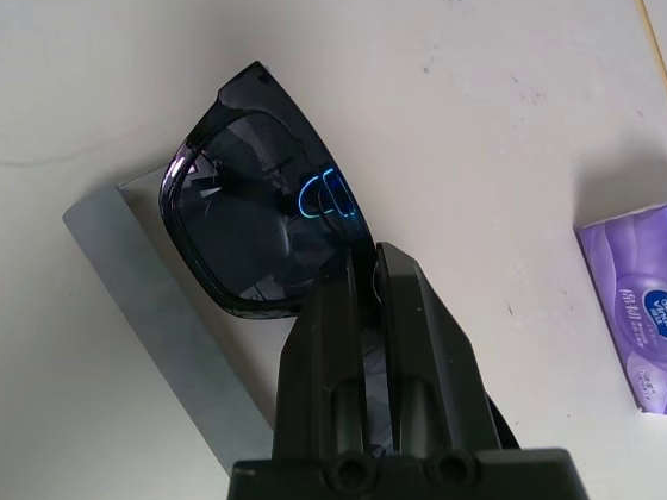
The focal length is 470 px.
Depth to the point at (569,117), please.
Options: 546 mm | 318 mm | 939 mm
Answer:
318 mm
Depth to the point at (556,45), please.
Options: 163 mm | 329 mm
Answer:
329 mm
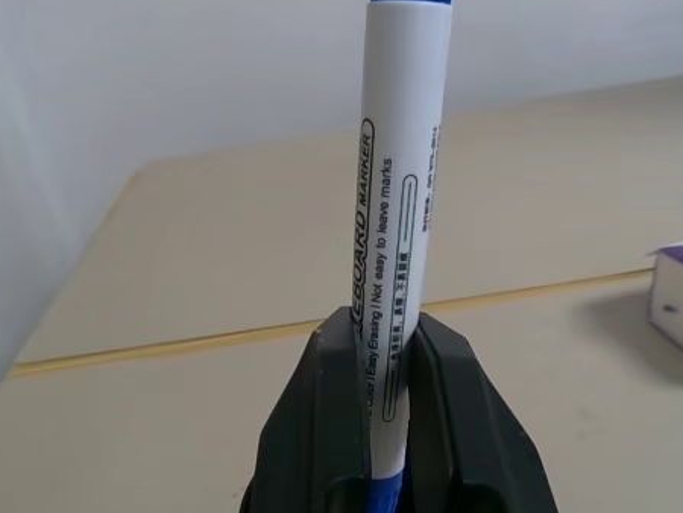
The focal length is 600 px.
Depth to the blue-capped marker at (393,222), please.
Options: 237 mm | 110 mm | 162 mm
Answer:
110 mm
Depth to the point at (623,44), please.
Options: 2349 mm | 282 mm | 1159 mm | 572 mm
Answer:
1159 mm
